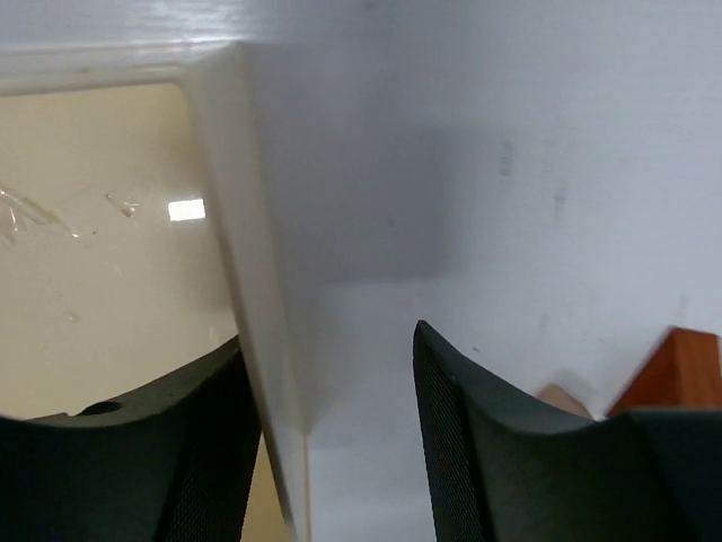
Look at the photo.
In this image, is the surface at column 278, row 162 over 0.068 m away from the camera? Answer yes or no.
yes
What's the depth of the surface at column 675, row 363 in this frame? (in meters) Answer in a sentence.
It's 0.194 m away.
Range to the surface at column 273, row 294? (in meters) Tell me briefly.
Around 0.157 m.
Where along the depth axis is the surface at column 86, row 332, counting from the camera? (in meters) Answer in a sentence.
It's roughly 0.153 m from the lens.
Looking at this photo, is the surface at column 377, row 297 or the surface at column 399, row 124 farther from where the picture was taken? Answer in a sentence.
I think the surface at column 377, row 297.
